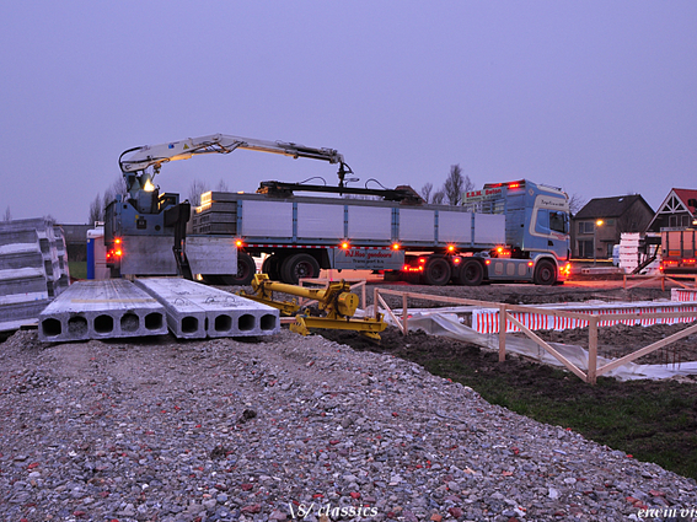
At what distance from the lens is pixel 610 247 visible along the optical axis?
59970mm

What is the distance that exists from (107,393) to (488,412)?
348cm

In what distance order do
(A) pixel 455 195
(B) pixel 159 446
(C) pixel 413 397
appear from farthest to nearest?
(A) pixel 455 195 → (C) pixel 413 397 → (B) pixel 159 446

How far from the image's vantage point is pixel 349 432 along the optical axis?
4.24 metres

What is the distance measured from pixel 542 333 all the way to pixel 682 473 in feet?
23.8

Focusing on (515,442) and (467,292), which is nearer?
(515,442)

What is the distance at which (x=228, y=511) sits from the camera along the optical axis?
10.0 ft

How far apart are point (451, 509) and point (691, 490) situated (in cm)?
172

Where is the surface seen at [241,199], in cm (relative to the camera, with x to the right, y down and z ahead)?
(-334, -192, 1742)

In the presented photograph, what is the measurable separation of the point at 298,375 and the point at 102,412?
77.7 inches

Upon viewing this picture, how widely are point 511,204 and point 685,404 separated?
54.5 feet

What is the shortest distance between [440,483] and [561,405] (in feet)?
11.1

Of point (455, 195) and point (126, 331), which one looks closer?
point (126, 331)

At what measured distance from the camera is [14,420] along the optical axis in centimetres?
447

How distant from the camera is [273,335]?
8.33 metres

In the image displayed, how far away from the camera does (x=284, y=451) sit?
154 inches

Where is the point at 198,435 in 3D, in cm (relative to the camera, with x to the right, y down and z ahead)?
(-114, 132, 423)

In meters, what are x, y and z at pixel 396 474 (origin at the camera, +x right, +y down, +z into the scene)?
(0.30, 1.36, 3.57)

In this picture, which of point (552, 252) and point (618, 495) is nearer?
point (618, 495)

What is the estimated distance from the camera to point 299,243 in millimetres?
18273

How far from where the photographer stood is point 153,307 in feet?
24.0

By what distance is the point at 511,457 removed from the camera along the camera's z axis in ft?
13.1

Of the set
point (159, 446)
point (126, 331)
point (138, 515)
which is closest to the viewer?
point (138, 515)
